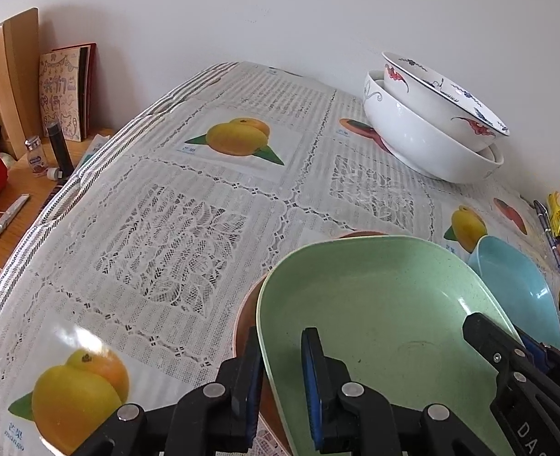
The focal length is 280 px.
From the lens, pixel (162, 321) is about 5.3 inches away.
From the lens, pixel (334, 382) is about 3.0 inches away.
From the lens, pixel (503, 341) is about 4.0 inches away.
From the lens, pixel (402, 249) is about 6.1 inches away.
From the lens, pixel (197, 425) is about 2.2 inches away.
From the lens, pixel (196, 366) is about 4.8 inches away.
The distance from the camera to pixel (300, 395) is 4.2 inches.
